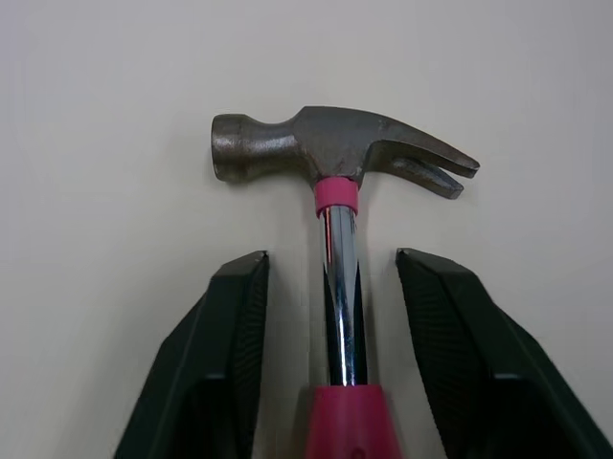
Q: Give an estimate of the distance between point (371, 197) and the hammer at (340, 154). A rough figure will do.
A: 0.03 meters
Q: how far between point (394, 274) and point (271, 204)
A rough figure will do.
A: 0.04 meters
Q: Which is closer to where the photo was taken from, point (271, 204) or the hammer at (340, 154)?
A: the hammer at (340, 154)
